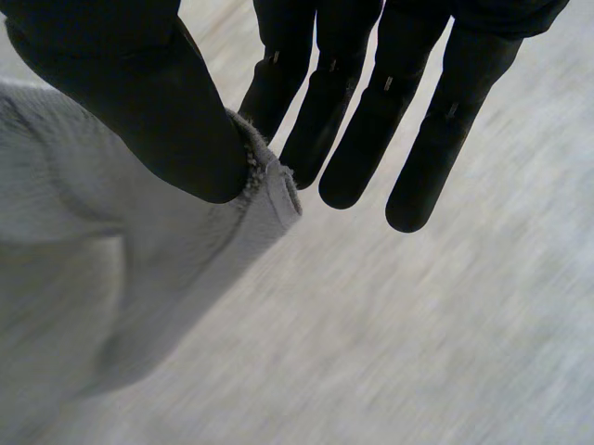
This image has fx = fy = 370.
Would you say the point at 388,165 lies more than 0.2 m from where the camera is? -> yes
